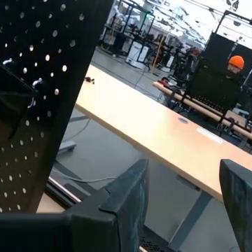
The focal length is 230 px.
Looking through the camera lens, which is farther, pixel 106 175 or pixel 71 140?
pixel 71 140

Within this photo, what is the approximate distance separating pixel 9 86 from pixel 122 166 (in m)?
1.96

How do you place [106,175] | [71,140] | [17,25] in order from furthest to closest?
[71,140] > [106,175] > [17,25]

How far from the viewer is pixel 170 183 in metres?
2.15

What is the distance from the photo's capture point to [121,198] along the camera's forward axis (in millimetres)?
67

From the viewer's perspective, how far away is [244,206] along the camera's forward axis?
0.239 ft

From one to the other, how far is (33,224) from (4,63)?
0.874ft

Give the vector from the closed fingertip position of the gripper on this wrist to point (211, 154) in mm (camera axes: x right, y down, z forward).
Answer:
(426, 131, 1039)

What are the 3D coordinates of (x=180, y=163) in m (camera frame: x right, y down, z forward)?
(0.231, 0.159, 0.938)

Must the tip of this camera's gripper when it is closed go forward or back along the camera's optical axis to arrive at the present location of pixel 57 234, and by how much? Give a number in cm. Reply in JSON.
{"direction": "back", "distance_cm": 6.8}

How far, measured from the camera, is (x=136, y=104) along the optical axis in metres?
1.42

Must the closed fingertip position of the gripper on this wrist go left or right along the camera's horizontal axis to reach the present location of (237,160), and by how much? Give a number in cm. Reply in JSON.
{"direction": "right", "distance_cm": 60.5}

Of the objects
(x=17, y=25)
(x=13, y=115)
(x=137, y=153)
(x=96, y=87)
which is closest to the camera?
(x=13, y=115)

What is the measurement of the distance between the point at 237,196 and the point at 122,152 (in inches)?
91.51

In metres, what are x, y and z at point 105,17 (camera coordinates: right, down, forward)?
(-0.018, -0.099, 0.210)

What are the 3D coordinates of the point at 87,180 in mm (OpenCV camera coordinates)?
(-289, 423, 1811)

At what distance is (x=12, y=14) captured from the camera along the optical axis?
10.01 inches

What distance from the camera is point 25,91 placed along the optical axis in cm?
23.1

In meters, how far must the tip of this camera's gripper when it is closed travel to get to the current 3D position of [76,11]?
0.18

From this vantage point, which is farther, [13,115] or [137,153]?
[137,153]

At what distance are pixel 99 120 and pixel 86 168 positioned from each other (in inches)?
39.49

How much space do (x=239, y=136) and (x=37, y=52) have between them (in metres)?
2.15

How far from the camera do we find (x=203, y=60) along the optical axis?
2053mm

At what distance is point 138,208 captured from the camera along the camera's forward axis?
8.1 centimetres

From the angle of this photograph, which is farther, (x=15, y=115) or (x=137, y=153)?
(x=137, y=153)

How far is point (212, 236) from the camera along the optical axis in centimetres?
171.4

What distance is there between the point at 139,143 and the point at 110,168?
115.3 centimetres
